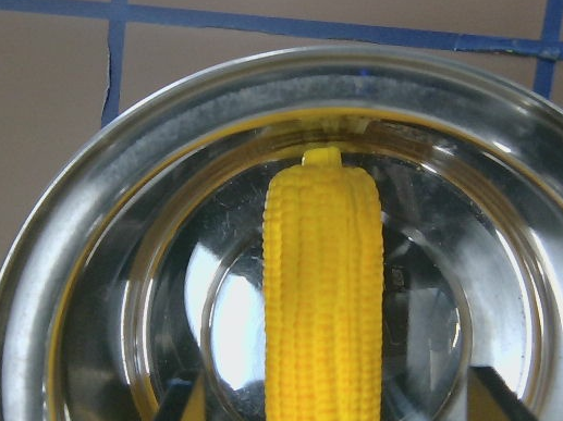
### What lateral offset do the fingertips have to make up to be aligned with the lid?
a) left 0.084 m
b) right 0.084 m
a) left 0.084 m

### How far in the gripper's pointing direction does the corn at (x=322, y=225) lie beyond the fingertips?
a) 0.039 m
b) 0.067 m
a) 0.039 m

### Shift the hand to face the corn at (x=322, y=225): how much over and up or down?
a) left 0.002 m; up 0.046 m
b) left 0.002 m; down 0.046 m
a) left 0.002 m; up 0.046 m

### For this image, determine the depth of the lid.
a) 0.109 m
b) 0.221 m
c) 0.447 m
d) 0.054 m
b) 0.221 m

### Please tell me if, in the camera image, the end effector must shift up or down to be aimed at the lid.
a) up
b) down
a) up

